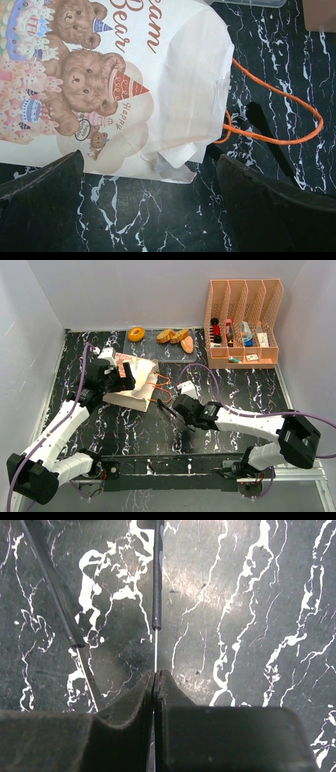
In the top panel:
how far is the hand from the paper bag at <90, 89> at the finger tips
Something like 3.5 inches.
